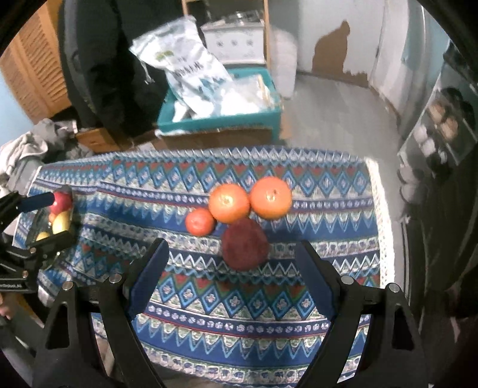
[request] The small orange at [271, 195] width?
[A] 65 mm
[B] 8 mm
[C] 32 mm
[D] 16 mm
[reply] [A]
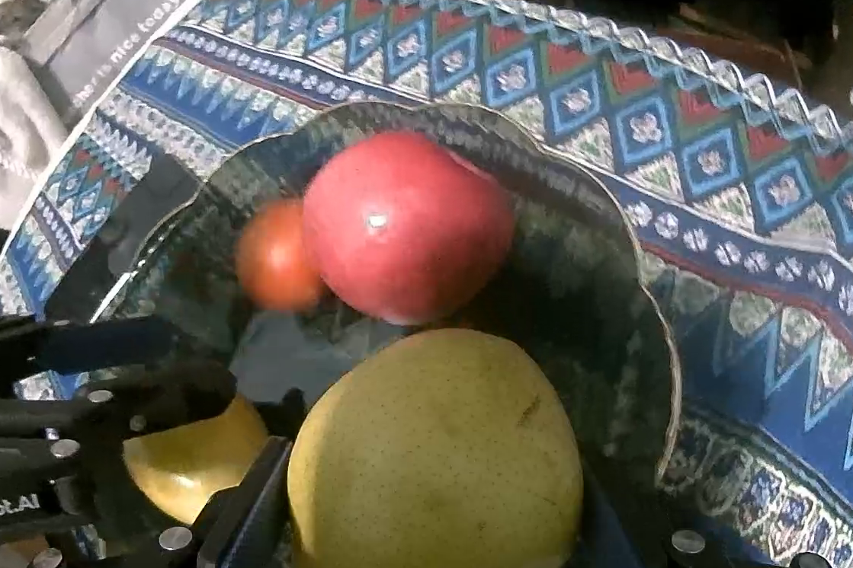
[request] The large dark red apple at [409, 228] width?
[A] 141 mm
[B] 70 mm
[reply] [B]
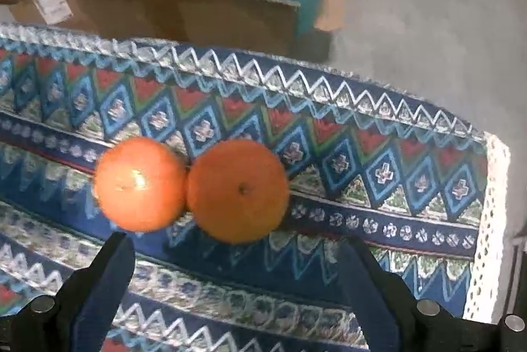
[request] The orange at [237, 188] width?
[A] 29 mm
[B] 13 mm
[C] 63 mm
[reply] [C]
